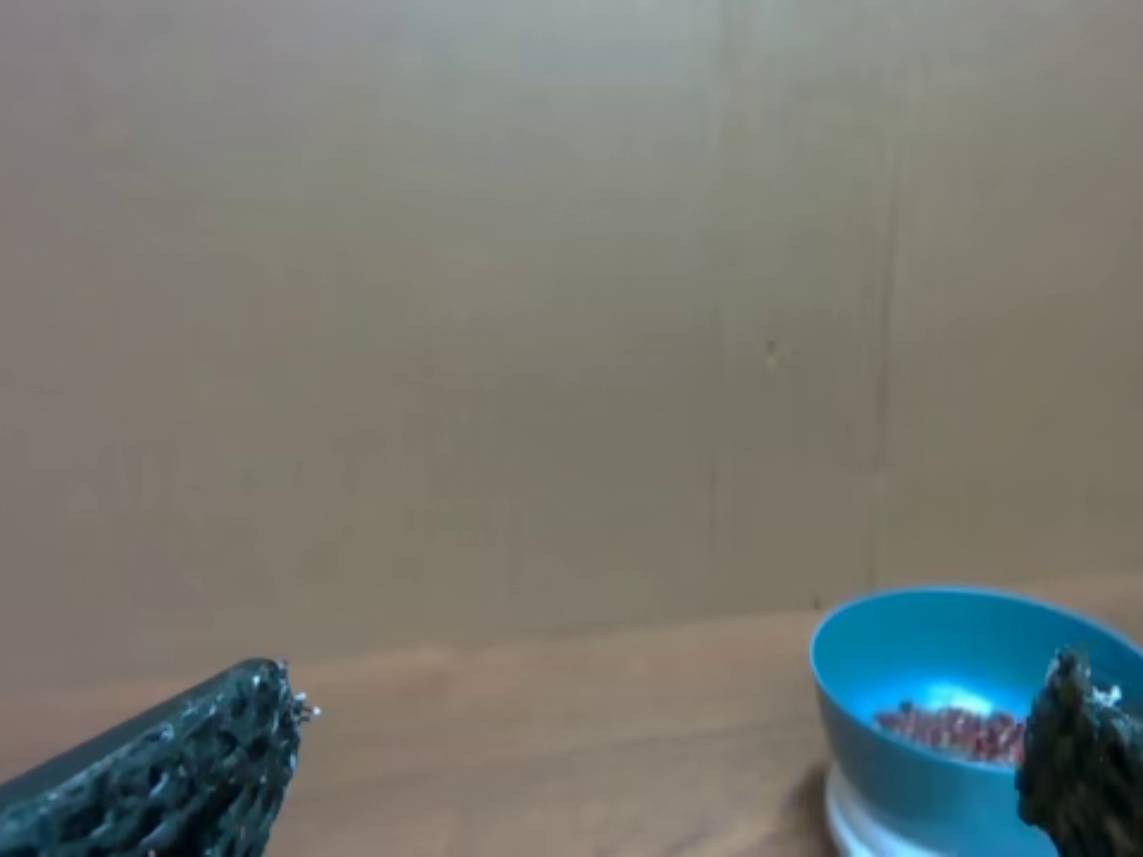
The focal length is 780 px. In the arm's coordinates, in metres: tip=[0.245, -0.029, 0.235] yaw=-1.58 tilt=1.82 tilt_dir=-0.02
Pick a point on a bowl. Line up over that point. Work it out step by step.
Bowl: at (887, 751)
Going straight down, the gripper lands: below the image
Error right in the image ≈ 0.090 m
Error up in the image ≈ 0.208 m
Image right, in the arm's axes = (cos(yaw), sin(yaw)) = (cos(-1.58), sin(-1.58)) = (-0.009, -1.000)
Image up, in the arm's axes = (-sin(yaw), cos(yaw)) = (1.000, -0.009)
Move = error right × image right + error up × image up = 0.090 × (-0.009, -1.000) + 0.208 × (1.000, -0.009) = (0.207, -0.092) m
Goal = tip + move = (0.245, -0.029) + (0.207, -0.092) = (0.452, -0.121) m
Length of the move = √(0.207² + (-0.092)²) = 0.227 m
Lined up already (within 0.02 m)? 0.227 ≥ 0.02, so no
